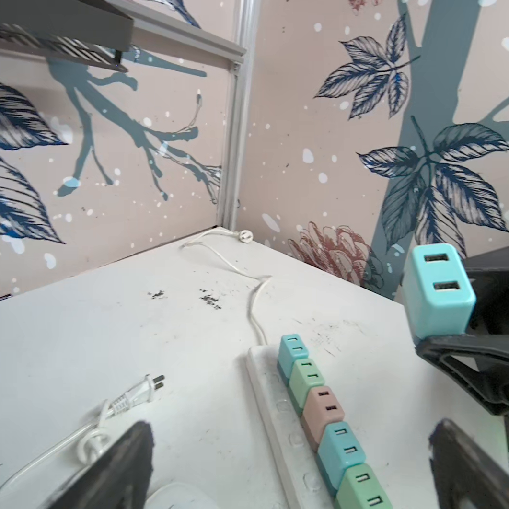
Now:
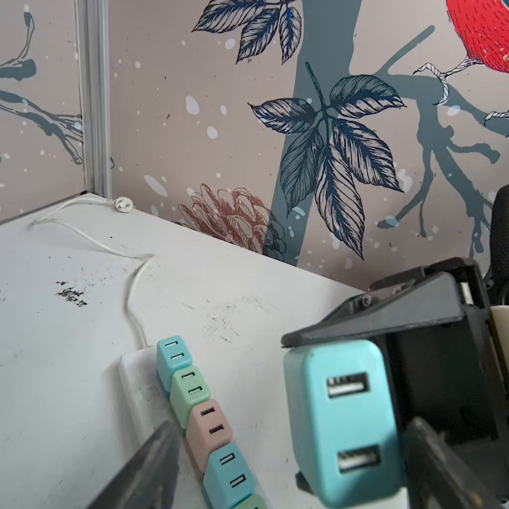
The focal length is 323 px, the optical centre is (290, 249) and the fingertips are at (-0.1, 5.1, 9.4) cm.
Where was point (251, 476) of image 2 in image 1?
[361, 449]
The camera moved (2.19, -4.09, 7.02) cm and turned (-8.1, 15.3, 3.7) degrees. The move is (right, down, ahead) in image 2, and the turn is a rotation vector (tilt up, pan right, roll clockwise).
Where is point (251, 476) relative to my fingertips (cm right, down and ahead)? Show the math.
In image 1: (361, 449)
Lens distortion: small
With the camera's turn undone = (361, 449) rotated by (8.1, -15.3, -3.7) degrees = (282, 385)
Parallax in y = 385 - 476 = -91 px
Pixels from centre = 385 - 249 = 136 px
Depth = (focal length * move down - pixels from centre * move ahead) / parallax = (323 * (-4.09) - 136 * 7.02) / (-91) = (-1321.07 - 954.72) / (-91) = -2275.79 / (-91) = 25.0 cm
Right of the camera ~ -3.0 cm
Down from the camera ~ 16.4 cm
From the fingertips = (right, down, depth) - fingertips = (-3.0, 16.4, 25.0) - (-0.1, 5.1, 9.4) = (-2.9, 11.3, 15.6) cm
Would the fingertips close on that exact spot? no
